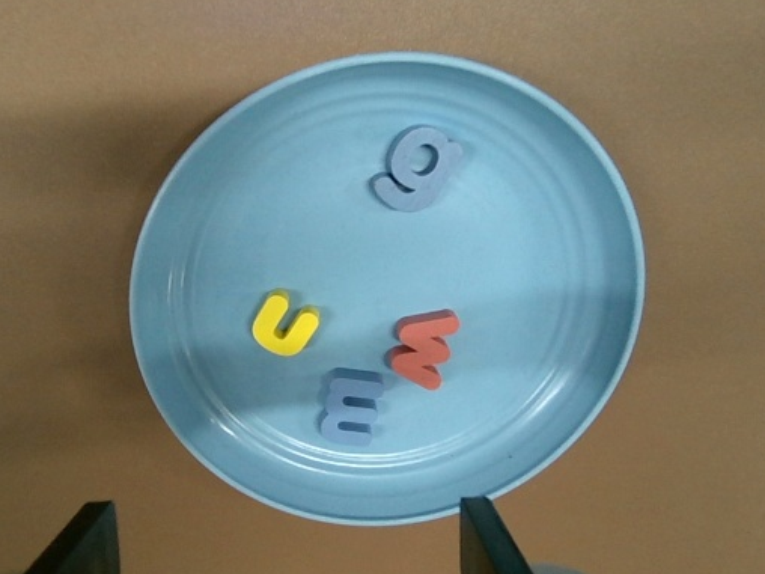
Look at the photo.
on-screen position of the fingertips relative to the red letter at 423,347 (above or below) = Below.
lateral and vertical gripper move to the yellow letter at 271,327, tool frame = Left by 0.011 meters / up by 0.037 meters.
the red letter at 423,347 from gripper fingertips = 0.102 meters.
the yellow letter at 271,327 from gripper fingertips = 0.088 meters.
